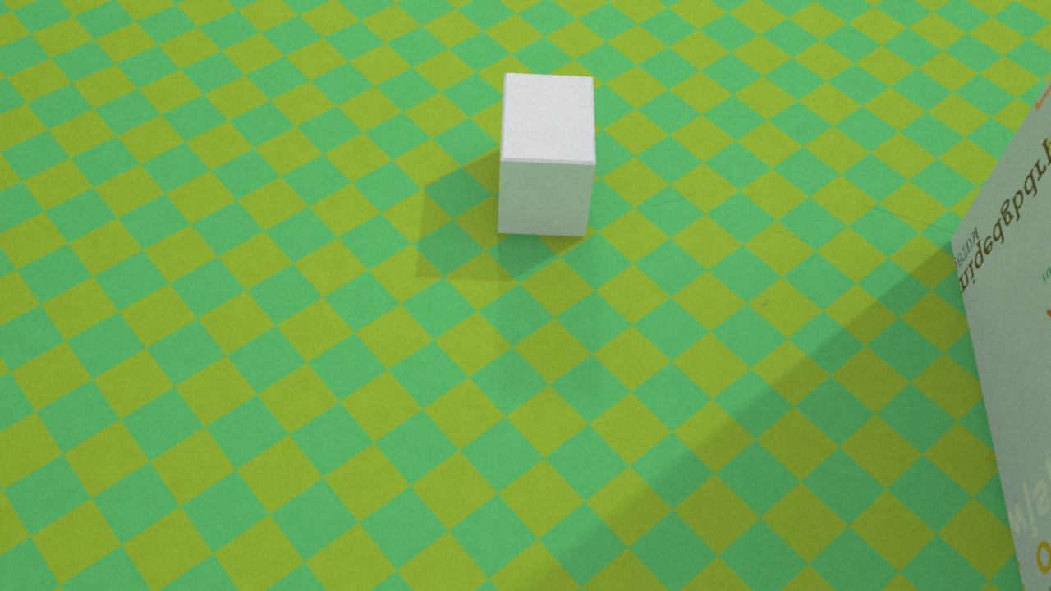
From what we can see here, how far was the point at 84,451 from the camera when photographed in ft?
1.03

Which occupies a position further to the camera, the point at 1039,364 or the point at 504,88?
the point at 504,88

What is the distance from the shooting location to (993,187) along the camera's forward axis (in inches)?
13.62

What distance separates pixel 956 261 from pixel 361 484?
0.762 feet

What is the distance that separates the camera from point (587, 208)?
0.36 metres

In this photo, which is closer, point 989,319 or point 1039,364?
point 1039,364

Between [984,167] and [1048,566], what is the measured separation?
0.18m

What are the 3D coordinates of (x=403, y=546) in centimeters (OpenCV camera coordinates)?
(-3.7, 7.6, 29.9)

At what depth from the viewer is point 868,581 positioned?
0.30m

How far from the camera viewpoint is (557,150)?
0.34 metres

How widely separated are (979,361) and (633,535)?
0.14 m

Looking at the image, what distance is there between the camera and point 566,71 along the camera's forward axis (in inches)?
16.79

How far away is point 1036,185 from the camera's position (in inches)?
12.41

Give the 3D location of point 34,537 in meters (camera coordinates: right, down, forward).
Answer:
(-0.146, 0.072, 0.296)

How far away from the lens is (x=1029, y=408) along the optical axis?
30.6 centimetres

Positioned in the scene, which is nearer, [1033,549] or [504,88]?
[1033,549]

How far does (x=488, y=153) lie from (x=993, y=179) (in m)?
0.18
